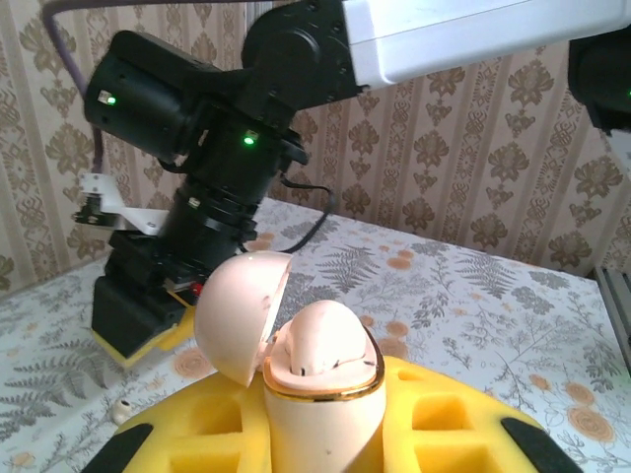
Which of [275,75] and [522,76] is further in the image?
[522,76]

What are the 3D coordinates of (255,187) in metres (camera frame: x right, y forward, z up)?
(-0.043, 0.263, 0.034)

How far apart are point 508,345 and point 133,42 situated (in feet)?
1.61

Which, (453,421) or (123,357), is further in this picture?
(123,357)

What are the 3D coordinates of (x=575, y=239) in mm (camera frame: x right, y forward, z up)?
(461, 685, -5)

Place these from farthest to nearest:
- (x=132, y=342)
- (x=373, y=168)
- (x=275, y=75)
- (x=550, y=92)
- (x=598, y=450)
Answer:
(x=373, y=168), (x=550, y=92), (x=598, y=450), (x=132, y=342), (x=275, y=75)

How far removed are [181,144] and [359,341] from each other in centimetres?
22.1

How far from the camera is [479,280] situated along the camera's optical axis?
61.1 centimetres

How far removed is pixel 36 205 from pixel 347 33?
1.662 ft

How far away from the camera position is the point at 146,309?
255 millimetres

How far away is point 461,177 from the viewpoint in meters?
0.74

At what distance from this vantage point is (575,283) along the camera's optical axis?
0.62 metres

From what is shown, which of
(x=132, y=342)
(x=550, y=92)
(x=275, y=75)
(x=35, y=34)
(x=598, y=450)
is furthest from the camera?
(x=550, y=92)

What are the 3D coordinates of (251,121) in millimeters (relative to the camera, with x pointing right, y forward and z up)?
(-43, 245, 74)

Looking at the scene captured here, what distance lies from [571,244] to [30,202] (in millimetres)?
868

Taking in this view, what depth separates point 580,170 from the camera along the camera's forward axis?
64.5cm

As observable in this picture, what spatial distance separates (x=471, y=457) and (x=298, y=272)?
540 millimetres

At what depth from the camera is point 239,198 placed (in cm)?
26.0

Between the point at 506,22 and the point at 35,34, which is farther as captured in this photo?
the point at 35,34

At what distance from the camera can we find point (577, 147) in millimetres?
635

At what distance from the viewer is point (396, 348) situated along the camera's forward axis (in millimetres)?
451

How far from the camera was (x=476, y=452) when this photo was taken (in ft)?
0.18

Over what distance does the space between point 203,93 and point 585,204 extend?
0.68 metres
